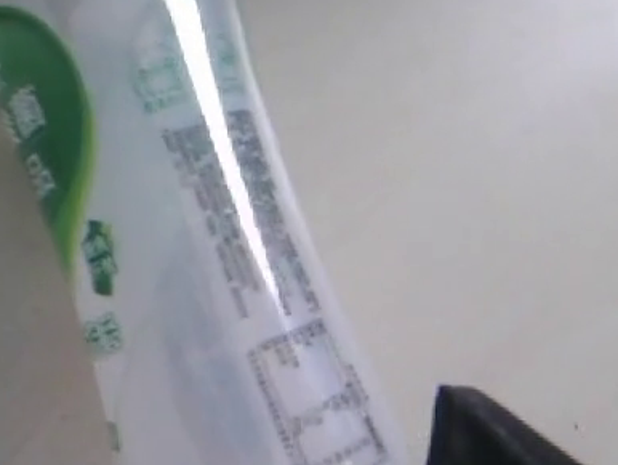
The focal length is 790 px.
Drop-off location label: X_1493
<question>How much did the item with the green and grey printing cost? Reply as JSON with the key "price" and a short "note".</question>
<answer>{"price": null, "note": "The photo can't show what the item cost."}</answer>
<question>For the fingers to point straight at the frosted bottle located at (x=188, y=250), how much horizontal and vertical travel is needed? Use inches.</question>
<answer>left 0.2 inches and up 0.5 inches</answer>
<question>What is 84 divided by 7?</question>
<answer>It's 12</answer>
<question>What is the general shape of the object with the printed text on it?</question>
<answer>It is long and narrow, with a rounded, shiny surface.</answer>
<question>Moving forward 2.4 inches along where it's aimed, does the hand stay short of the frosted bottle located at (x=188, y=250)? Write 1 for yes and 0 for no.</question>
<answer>0</answer>
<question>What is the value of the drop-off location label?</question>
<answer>The drop-off location label is X_1493.</answer>
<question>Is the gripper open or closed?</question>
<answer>Can't tell from this view</answer>
